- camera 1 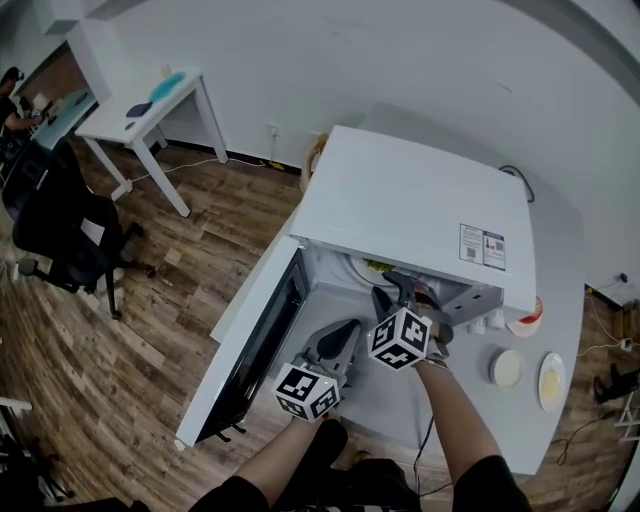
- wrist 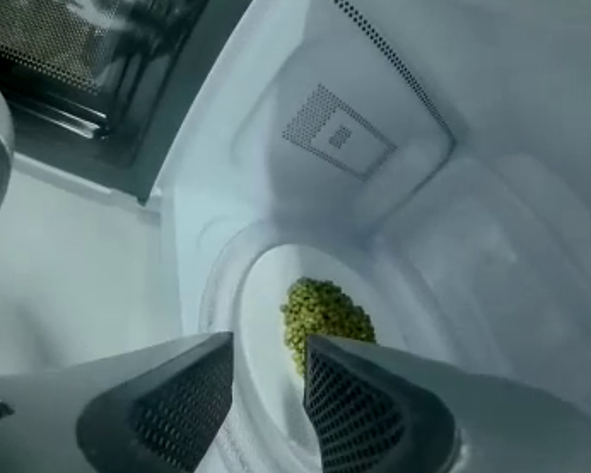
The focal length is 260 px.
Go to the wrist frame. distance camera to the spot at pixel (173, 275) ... 5.6 inches.
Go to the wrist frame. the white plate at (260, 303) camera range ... 5.6 inches.
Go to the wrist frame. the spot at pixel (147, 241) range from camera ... 7.4 inches.
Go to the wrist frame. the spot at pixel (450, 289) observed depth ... 10.5 inches.
